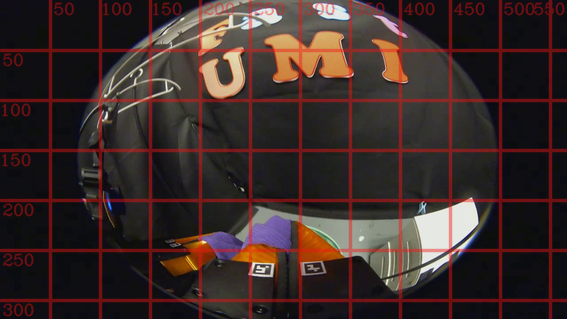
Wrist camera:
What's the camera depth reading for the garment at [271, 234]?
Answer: 10.6 cm
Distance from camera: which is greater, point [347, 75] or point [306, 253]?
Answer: point [347, 75]
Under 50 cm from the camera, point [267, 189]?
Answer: no
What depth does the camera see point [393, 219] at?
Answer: 74.3 cm
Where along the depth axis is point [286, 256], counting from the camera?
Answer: 8.0 cm
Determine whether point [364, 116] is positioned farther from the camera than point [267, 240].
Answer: yes
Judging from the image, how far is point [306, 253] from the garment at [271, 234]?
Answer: 3.7 cm
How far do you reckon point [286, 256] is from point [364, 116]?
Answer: 70.5 cm
